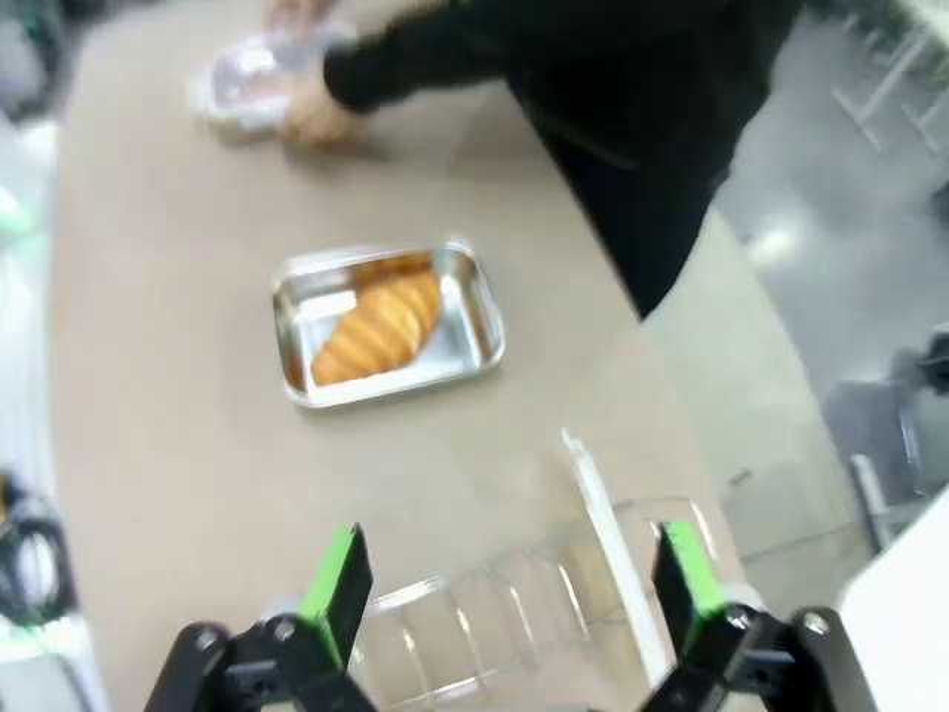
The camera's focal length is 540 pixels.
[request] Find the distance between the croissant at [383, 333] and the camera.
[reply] About 440 mm.
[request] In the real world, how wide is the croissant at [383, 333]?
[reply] Maybe 71 mm.
